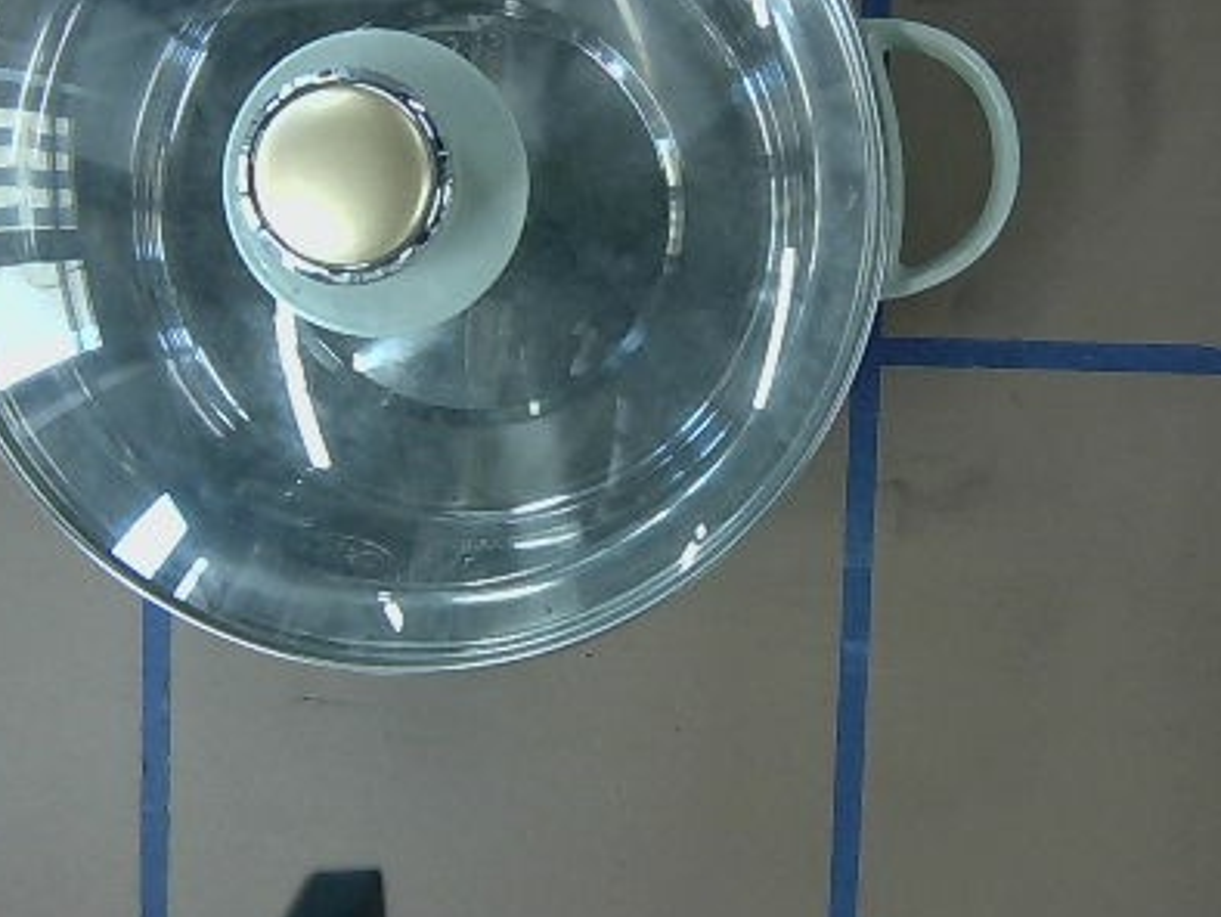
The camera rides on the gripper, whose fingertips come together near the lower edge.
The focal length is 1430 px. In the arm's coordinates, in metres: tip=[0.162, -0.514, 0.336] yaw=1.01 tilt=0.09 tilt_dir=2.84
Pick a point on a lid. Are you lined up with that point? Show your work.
Lid: at (407, 171)
Spot straight below the gripper: (768, 521)
Gap right in the image: about -0.076 m
Gap up in the image: about 0.097 m
Image right, in the arm's axes = (cos(yaw), sin(yaw)) = (cos(1.01), sin(1.01)) = (0.532, 0.847)
Image up, in the arm's axes = (-sin(yaw), cos(yaw)) = (-0.847, 0.532)
Move = gap right * image right + gap up * image up = -0.076 * (0.532, 0.847) + 0.097 * (-0.847, 0.532) = (-0.123, -0.013) m
Target = tip + move = (0.162, -0.514) + (-0.123, -0.013) = (0.039, -0.527) m
Distance to move = sqrt((-0.123)^2 + (-0.013)^2) = 0.124 m
Lined up (within 0.02 m)? 0.124 >= 0.02, so no
